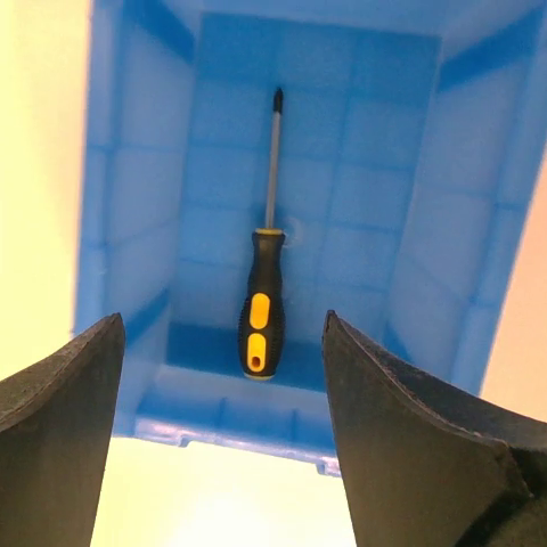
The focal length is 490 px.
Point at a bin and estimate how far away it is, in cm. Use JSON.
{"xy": [128, 171], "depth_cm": 19.4}
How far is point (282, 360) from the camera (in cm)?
29.4
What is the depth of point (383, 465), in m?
0.09
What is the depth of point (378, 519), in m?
0.10
